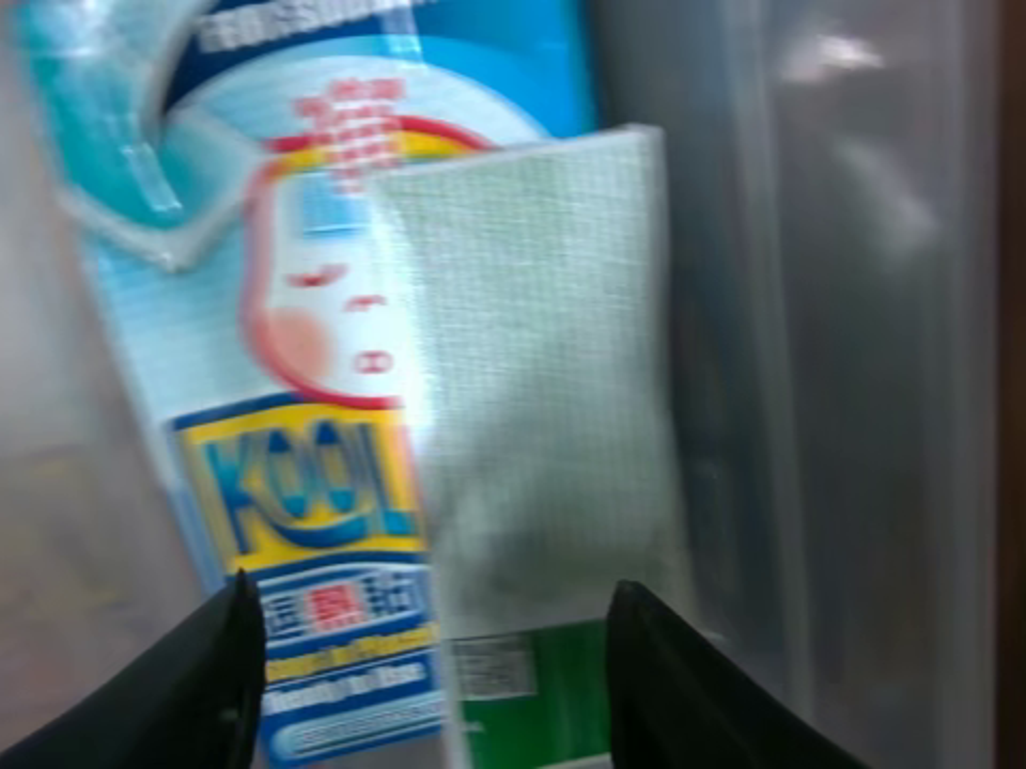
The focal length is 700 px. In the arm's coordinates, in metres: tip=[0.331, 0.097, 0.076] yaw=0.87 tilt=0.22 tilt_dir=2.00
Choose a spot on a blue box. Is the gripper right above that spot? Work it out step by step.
Blue box: pixel (302, 503)
Where the gripper would land: (417, 531)
Error right in the image ~ -0.023 m
Error up in the image ~ -0.004 m
Image right, in the arm's axes = (cos(yaw), sin(yaw)) = (cos(0.87), sin(0.87)) = (0.645, 0.764)
Image up, in the arm's axes = (-sin(yaw), cos(yaw)) = (-0.764, 0.645)
Move = error right * image right + error up * image up = -0.023 * (0.645, 0.764) + (-0.004) * (-0.764, 0.645) = (-0.012, -0.020) m
Goal = tip + move = (0.331, 0.097) + (-0.012, -0.020) = (0.319, 0.077) m
Distance to move = sqrt((-0.012)**2 + (-0.020)**2) = 0.023 m
Lined up (within 0.02 m)? 0.023 >= 0.02, so no
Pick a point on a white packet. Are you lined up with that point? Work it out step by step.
White packet: pixel (537, 364)
Where the gripper would land: (417, 531)
Error right in the image ~ 0.020 m
Error up in the image ~ 0.032 m
Image right, in the arm's axes = (cos(yaw), sin(yaw)) = (cos(0.87), sin(0.87)) = (0.645, 0.764)
Image up, in the arm's axes = (-sin(yaw), cos(yaw)) = (-0.764, 0.645)
Move = error right * image right + error up * image up = 0.020 * (0.645, 0.764) + 0.032 * (-0.764, 0.645) = (-0.012, 0.036) m
Goal = tip + move = (0.331, 0.097) + (-0.012, 0.036) = (0.319, 0.133) m
Distance to move = sqrt((-0.012)**2 + 0.036**2) = 0.038 m
Lined up (within 0.02 m)? 0.038 >= 0.02, so no
